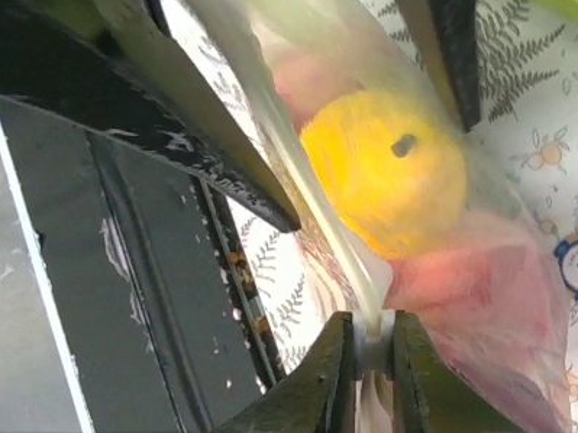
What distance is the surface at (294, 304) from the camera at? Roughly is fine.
39 cm
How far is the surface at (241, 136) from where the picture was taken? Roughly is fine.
15 cm
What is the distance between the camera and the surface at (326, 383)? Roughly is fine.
10 cm
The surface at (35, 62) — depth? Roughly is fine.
10 cm
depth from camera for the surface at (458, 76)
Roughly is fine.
14 cm
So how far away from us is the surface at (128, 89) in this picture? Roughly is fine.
11 cm
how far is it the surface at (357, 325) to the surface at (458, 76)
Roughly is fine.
6 cm
